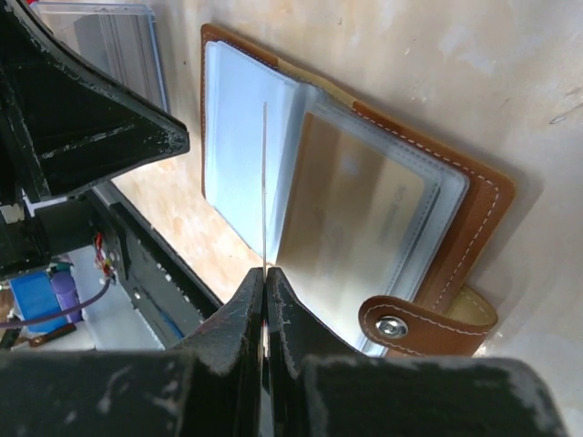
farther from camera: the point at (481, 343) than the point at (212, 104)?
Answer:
no
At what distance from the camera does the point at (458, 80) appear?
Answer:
113 millimetres
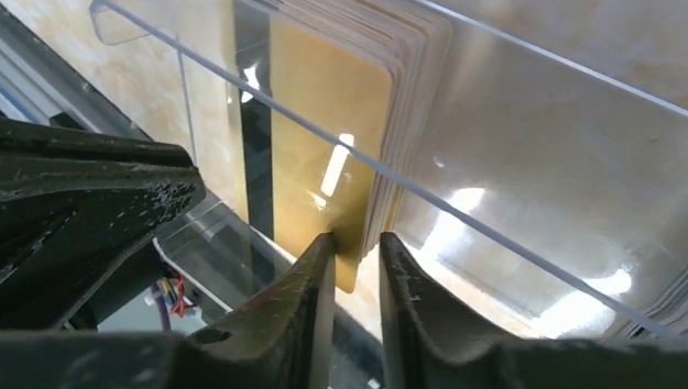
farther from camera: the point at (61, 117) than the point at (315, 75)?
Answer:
yes
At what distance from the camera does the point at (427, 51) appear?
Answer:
117 millimetres
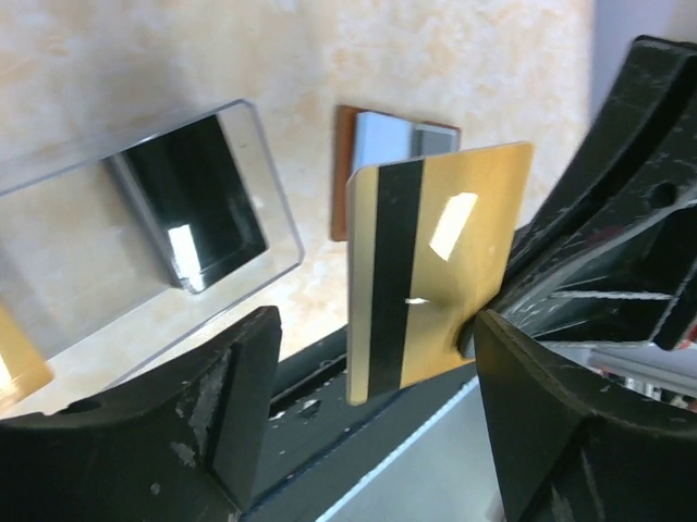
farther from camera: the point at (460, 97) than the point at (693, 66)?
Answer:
yes
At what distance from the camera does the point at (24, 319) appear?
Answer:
237 millimetres
